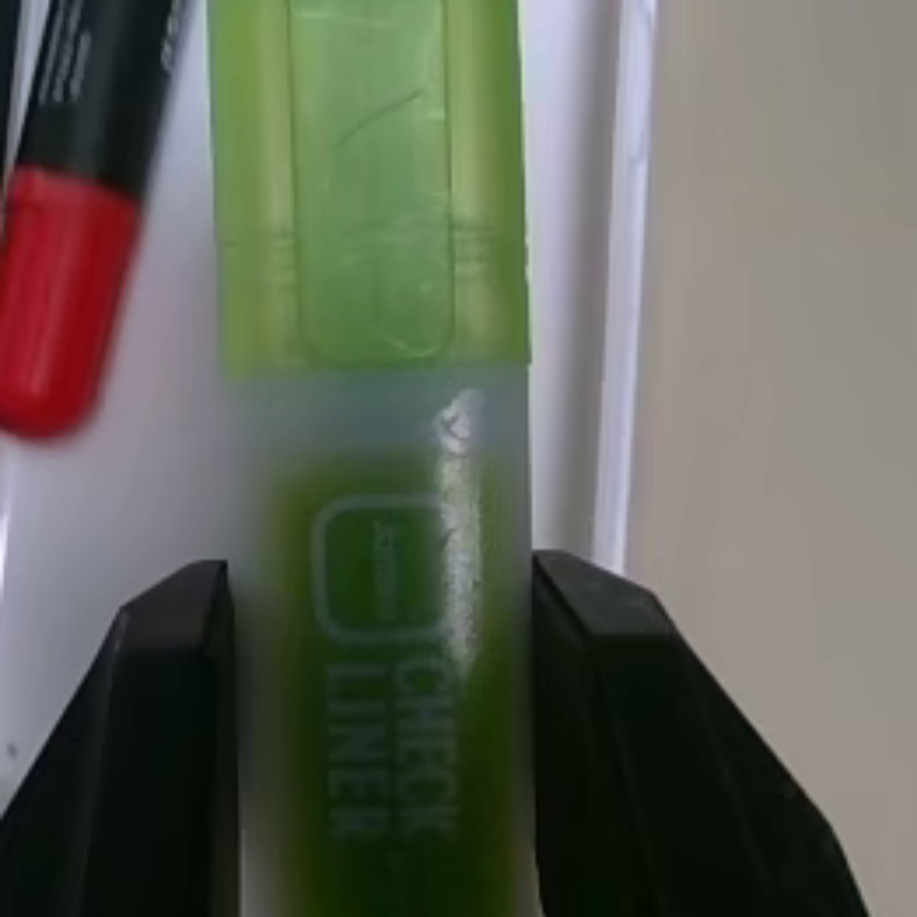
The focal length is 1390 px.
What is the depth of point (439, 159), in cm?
10.9
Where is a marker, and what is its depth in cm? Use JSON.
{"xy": [99, 15], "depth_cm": 17.4}
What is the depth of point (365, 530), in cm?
11.0
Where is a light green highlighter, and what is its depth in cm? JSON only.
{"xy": [362, 61], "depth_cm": 10.9}
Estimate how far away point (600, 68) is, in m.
0.178
